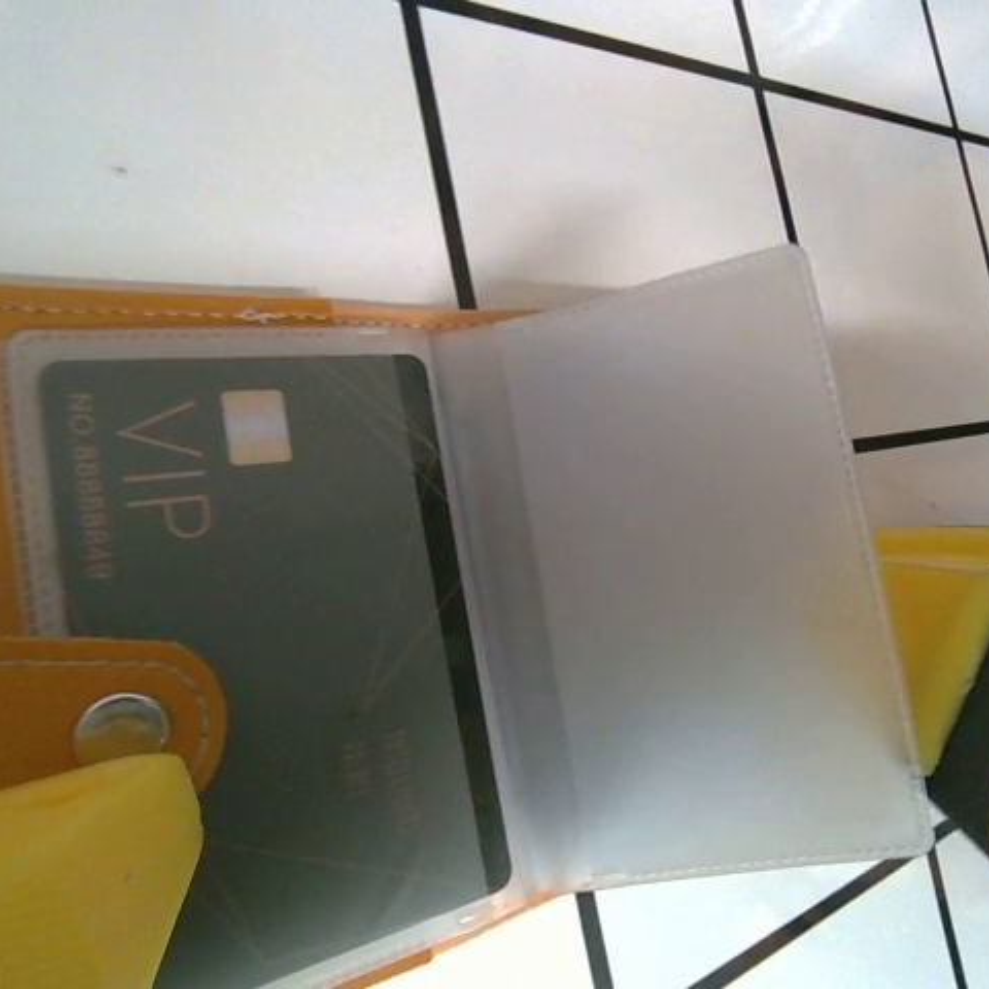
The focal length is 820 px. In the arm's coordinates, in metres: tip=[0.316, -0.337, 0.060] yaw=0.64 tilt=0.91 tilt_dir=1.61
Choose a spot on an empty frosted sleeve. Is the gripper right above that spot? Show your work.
Empty frosted sleeve: pixel (693, 577)
Going straight down, the gripper lands at: (444, 772)
Gap right in the image ≈ 0.026 m
Gap up in the image ≈ 0.028 m
Image right, in the arm's axes = (cos(yaw), sin(yaw)) = (cos(0.64), sin(0.64)) = (0.802, 0.597)
Image up, in the arm's axes = (-sin(yaw), cos(yaw)) = (-0.597, 0.802)
Move = gap right × image right + gap up × image up = 0.026 × (0.802, 0.597) + 0.028 × (-0.597, 0.802) = (0.004, 0.038) m
Goal = tip + move = (0.316, -0.337) + (0.004, 0.038) = (0.320, -0.299) m
Distance to move = √(0.004² + 0.038²) = 0.038 m
Lined up (within 0.02 m)? 0.038 ≥ 0.02, so no
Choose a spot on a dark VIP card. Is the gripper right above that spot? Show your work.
Dark VIP card: pixel (281, 619)
Going straight down, the gripper lands at: (444, 772)
Gap right in the image ≈ -0.027 m
Gap up in the image ≈ 0.021 m
Image right, in the arm's axes = (cos(yaw), sin(yaw)) = (cos(0.64), sin(0.64)) = (0.802, 0.597)
Image up, in the arm's axes = (-sin(yaw), cos(yaw)) = (-0.597, 0.802)
Move = gap right × image right + gap up × image up = -0.027 × (0.802, 0.597) + 0.021 × (-0.597, 0.802) = (-0.034, 0.001) m
Goal = tip + move = (0.316, -0.337) + (-0.034, 0.001) = (0.282, -0.336) m
Distance to move = √((-0.034)² + 0.001²) = 0.034 m
Lined up (within 0.02 m)? 0.034 ≥ 0.02, so no
